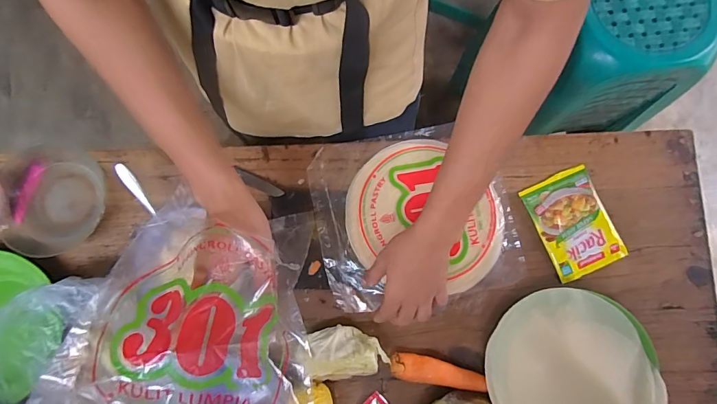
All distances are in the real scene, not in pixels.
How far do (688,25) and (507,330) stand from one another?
630 millimetres

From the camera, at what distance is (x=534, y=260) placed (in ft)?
1.910

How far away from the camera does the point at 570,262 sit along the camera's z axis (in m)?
0.588

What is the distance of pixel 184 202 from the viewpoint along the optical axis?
1.475 feet

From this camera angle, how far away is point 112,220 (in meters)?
0.615

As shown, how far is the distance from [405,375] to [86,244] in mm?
514

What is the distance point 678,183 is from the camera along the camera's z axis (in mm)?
617

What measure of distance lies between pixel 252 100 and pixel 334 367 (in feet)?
1.148

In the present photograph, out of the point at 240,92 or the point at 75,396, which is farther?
the point at 240,92

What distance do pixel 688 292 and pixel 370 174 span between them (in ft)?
1.633

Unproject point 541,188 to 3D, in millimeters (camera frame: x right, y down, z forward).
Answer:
(274, -20, 602)

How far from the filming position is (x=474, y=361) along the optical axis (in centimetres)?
56.9

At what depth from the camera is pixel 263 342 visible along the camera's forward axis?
1.305ft

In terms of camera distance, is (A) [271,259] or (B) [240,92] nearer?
(A) [271,259]

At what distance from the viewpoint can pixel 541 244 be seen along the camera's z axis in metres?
0.588

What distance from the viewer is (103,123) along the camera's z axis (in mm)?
1598

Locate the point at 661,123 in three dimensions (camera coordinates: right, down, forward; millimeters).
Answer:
(1203, -313, 1600)

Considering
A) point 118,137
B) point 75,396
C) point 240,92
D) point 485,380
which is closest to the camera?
point 75,396

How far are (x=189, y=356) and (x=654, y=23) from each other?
34.61 inches

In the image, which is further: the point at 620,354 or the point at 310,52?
the point at 620,354

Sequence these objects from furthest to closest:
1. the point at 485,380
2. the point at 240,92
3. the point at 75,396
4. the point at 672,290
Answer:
the point at 672,290 > the point at 485,380 > the point at 240,92 > the point at 75,396

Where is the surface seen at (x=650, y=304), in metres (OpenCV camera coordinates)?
(0.433, 0.152, 0.597)

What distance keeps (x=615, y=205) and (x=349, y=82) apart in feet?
1.439
